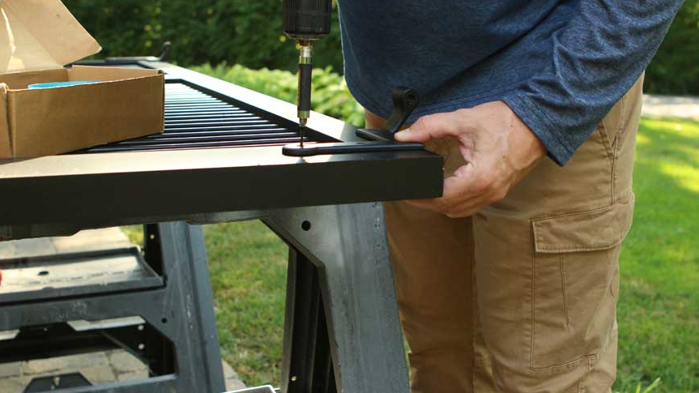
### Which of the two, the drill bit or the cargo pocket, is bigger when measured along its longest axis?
the cargo pocket

